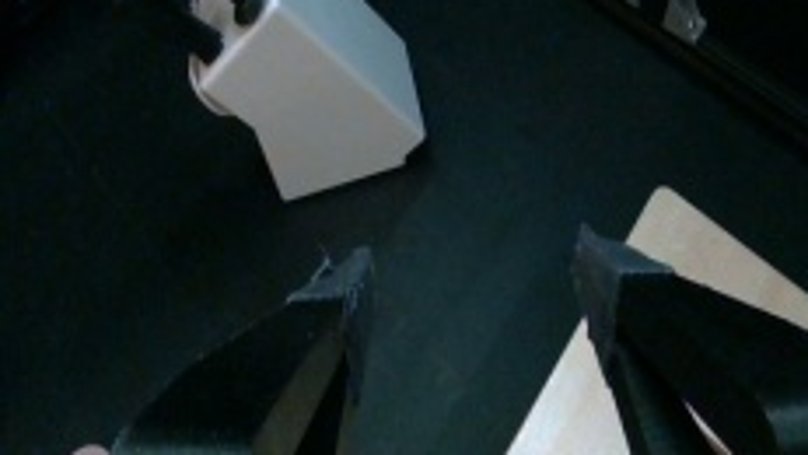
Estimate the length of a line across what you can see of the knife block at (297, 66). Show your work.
Real span: about 9.4 cm
Opposite edges: (243, 118), (363, 5)
Apparent span = sqrt((363 - 243)^2 + (118 - 5)^2) = 165 px
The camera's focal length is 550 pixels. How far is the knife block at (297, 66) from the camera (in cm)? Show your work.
Distance from the camera = focal length * real span / apparent span = 550 * 9.4 / 165 = 31.3 cm
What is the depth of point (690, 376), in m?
0.091
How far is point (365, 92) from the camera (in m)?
0.307
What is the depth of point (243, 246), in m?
0.344
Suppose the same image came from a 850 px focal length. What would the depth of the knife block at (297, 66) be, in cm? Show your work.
Distance from the camera = focal length * real span / apparent span = 850 * 9.4 / 165 = 48.4 cm
